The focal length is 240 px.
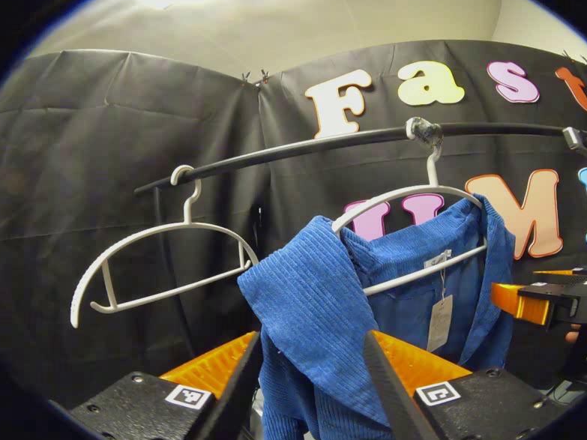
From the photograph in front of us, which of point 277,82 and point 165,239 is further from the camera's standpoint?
point 277,82

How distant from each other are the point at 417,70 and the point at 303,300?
0.99 metres

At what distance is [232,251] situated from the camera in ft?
2.58

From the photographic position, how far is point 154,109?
2.231 feet

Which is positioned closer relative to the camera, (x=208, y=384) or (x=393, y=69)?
(x=208, y=384)

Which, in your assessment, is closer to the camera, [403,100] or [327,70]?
[403,100]

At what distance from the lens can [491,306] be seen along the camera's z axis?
8.37 inches

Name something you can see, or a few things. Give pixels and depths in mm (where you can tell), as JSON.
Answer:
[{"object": "black rail", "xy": [297, 148], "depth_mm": 275}, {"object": "blue corduroy shirt", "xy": [318, 305], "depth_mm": 135}, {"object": "empty white hanger", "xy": [162, 251]}]

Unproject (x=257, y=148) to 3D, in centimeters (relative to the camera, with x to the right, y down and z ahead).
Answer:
(-16.1, -35.6, 99.8)

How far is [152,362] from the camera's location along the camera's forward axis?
1.543 feet

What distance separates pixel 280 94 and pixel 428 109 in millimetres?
732

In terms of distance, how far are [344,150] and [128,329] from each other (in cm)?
91.9

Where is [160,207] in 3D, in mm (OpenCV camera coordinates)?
(-222, -25, 357)

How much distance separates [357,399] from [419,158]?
715 mm

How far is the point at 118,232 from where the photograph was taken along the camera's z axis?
518mm

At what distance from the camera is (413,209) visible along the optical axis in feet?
2.01

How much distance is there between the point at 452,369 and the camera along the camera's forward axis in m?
0.07

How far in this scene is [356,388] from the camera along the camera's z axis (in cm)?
10.9
